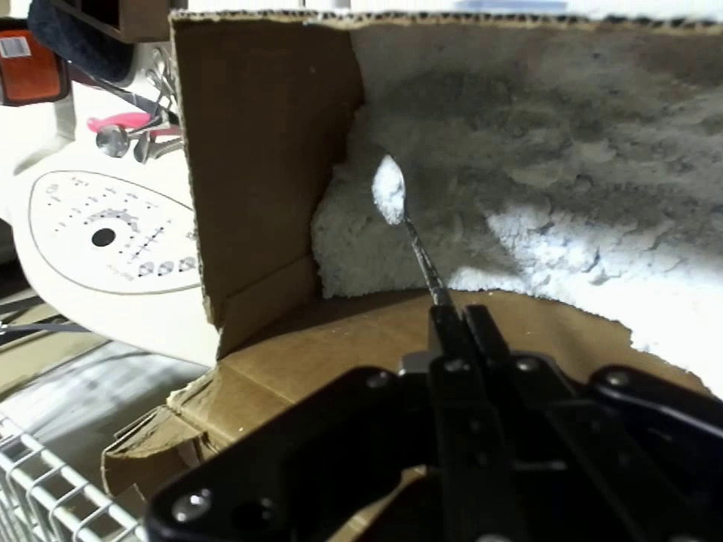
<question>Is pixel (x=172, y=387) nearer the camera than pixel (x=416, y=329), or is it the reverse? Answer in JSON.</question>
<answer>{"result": "pixel (x=416, y=329)"}</answer>
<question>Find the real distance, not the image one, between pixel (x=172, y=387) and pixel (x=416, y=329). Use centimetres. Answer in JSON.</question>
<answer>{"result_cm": 71.4}</answer>
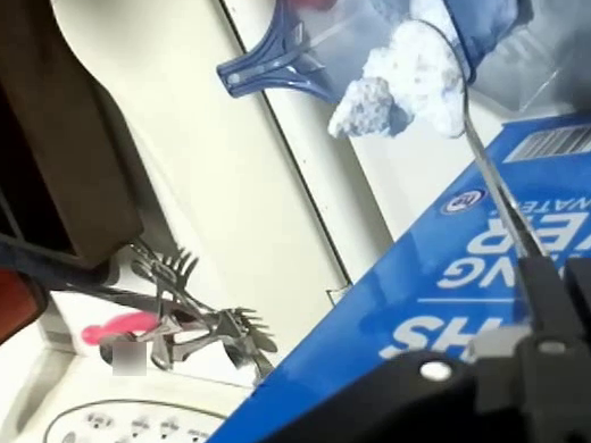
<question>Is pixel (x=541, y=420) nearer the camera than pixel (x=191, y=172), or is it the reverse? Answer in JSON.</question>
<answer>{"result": "pixel (x=541, y=420)"}</answer>
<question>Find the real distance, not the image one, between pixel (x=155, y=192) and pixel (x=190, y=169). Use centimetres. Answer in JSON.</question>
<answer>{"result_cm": 7.1}</answer>
